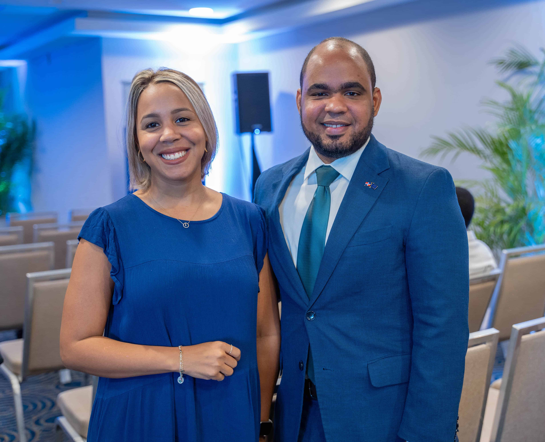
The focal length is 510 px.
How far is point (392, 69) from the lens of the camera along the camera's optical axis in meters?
6.89

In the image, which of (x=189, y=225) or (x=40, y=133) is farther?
(x=40, y=133)

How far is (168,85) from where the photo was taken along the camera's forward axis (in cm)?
154

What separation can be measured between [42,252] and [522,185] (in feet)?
13.7

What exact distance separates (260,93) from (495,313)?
245 inches

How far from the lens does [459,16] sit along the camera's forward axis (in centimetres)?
598

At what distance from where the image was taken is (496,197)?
16.6 ft

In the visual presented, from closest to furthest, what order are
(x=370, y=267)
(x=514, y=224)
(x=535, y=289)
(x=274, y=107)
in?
(x=370, y=267), (x=535, y=289), (x=514, y=224), (x=274, y=107)

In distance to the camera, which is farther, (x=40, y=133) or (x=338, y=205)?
(x=40, y=133)

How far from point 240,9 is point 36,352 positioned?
6.79m

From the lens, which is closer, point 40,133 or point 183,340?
point 183,340

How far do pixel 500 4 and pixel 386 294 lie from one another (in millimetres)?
5332

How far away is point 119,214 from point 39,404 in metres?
2.64

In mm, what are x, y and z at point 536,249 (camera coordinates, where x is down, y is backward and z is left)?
(183, -3273, -1705)

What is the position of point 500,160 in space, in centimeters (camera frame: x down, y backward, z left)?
(-60, -500, -225)

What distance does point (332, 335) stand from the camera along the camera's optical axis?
4.83 ft

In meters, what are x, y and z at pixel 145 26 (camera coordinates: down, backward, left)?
(-3.12, -8.14, 2.04)

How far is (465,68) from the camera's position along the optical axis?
5984 mm

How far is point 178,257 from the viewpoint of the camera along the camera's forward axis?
4.85 ft

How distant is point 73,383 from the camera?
3.77 m

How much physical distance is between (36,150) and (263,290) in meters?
10.5

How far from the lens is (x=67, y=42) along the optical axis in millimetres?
8828

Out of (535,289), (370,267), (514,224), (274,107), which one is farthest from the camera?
(274,107)
